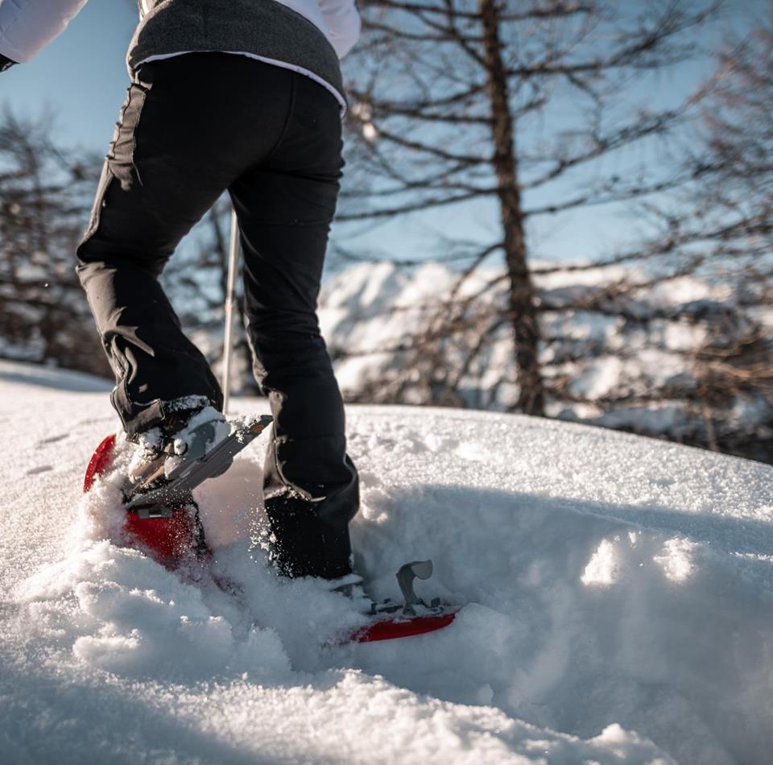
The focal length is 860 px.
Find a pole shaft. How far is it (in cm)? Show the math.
Location: (229, 309)
Endpoints: (225, 412), (234, 211)
Apparent size = √((234 - 225)² + (412 - 211)²) = 201 px
Physical size ≈ 43.8 cm
Depth = focal length · physical size / apparent size = 860 · 43.8 / 201 = 187.4 cm
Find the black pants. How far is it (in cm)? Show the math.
Location: (283, 270)
Endpoints: (182, 57), (299, 572)
Apparent size = √((299 - 182)² + (572 - 57)²) = 528 px
Physical size ≈ 76.1 cm
Depth = focal length · physical size / apparent size = 860 · 76.1 / 528 = 124.0 cm
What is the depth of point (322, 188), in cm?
132.0
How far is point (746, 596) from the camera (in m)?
1.120
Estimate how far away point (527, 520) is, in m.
1.303
